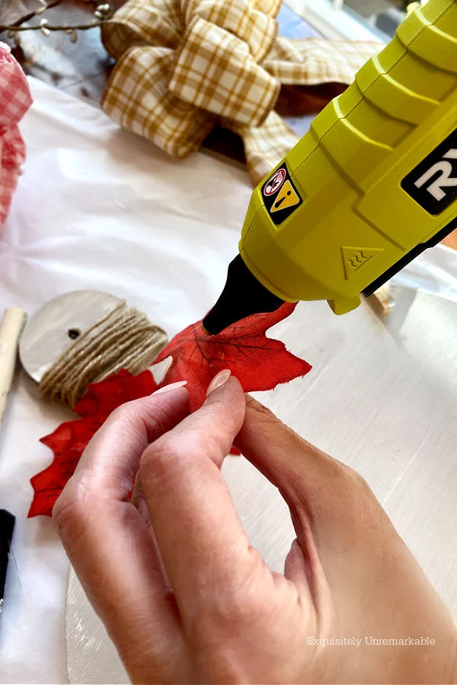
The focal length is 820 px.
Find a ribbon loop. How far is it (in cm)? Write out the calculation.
Position in the image: (222, 75)
Edges: (183, 42), (267, 114)
Span in the image = √((267 - 183)² + (114 - 42)²) = 111 px
Physical span ≈ 6.7 cm
Depth = focal length × physical span / span in the image = 820 × 6.7 / 111 = 49.5 cm
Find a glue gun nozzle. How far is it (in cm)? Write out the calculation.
Position in the image: (239, 299)
Edges: (205, 331), (258, 281)
Span in the image = √((258 - 205)² + (331 - 281)²) = 73 px
Physical span ≈ 2.8 cm
Depth = focal length × physical span / span in the image = 820 × 2.8 / 73 = 31.5 cm
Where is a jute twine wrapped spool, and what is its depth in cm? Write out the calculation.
Position in the image: (87, 344)
Edges: (22, 359), (158, 326)
Span in the image = √((158 - 22)² + (359 - 326)²) = 140 px
Physical span ≈ 7.1 cm
Depth = focal length × physical span / span in the image = 820 × 7.1 / 140 = 41.6 cm
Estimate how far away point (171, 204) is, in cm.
50.4
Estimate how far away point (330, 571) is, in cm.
29.8
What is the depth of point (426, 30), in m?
0.277
